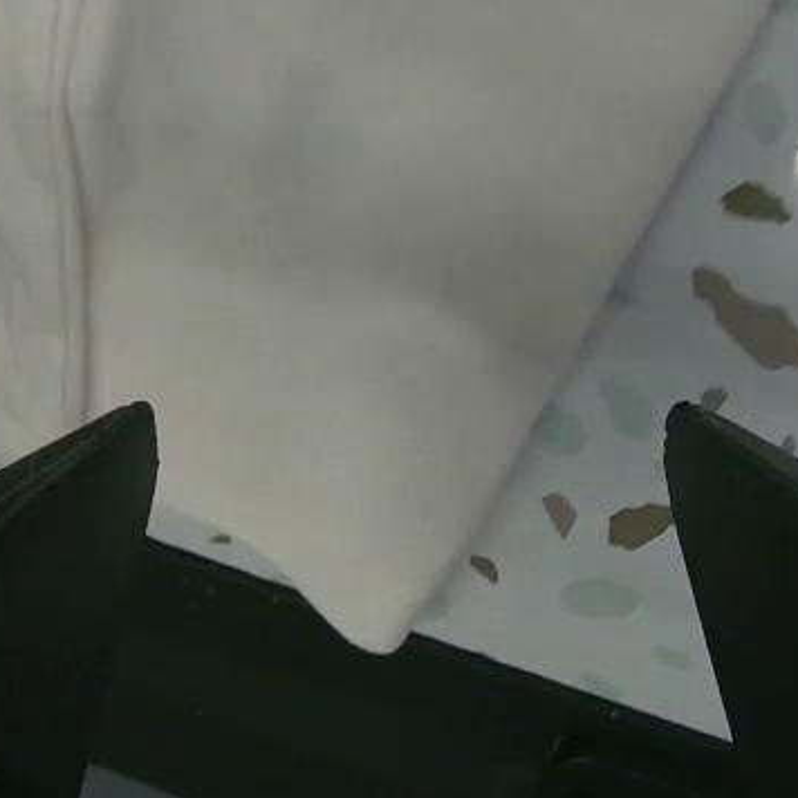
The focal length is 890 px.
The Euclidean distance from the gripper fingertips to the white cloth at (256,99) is 8cm.
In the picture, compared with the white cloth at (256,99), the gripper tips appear lower.
